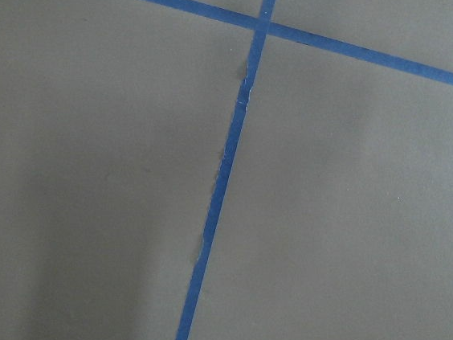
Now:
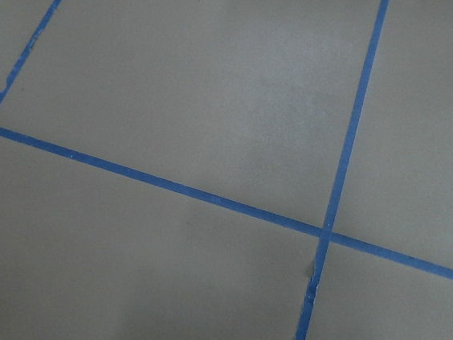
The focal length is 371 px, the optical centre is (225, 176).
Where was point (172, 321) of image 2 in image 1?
[79, 140]
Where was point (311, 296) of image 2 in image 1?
[243, 102]
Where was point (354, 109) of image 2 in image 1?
out of view
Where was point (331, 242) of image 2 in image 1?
[268, 35]
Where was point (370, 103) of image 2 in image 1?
out of view
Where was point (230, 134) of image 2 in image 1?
out of view
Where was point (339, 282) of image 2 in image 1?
[277, 83]
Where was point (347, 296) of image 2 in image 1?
[285, 100]
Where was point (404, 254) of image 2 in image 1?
[356, 46]
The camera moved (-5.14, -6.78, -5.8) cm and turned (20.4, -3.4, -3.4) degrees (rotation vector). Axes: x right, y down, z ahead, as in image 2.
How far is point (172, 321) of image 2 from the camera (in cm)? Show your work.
Same point in image 1: (79, 140)
Lens distortion: small
With the camera's turn undone = (79, 140) rotated by (-20.4, 3.4, 3.4) degrees = (99, 266)
Shift in x = 99 - 172 = -73 px
Pixels from centre = 99 - 225 = -126 px
Depth = (focal length * move right - pixels from centre * move ahead) / shift = (371 * (-5.14) - (-126) * (-5.8)) / (-73) = (-1906.94 - 730.8) / (-73) = -2637.74 / (-73) = 36.1 cm
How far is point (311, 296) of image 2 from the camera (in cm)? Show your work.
Same point in image 1: (243, 102)
Lens distortion: small
With the camera's turn undone = (243, 102) rotated by (-20.4, 3.4, 3.4) degrees = (266, 237)
Shift in y = 237 - 296 = -59 px
Pixels from centre = 237 - 176 = 61 px
Depth = (focal length * move down - pixels from centre * move ahead) / shift = (371 * (-6.78) - 61 * (-5.8)) / (-59) = (-2515.38 - (-353.8)) / (-59) = -2161.58 / (-59) = 36.6 cm
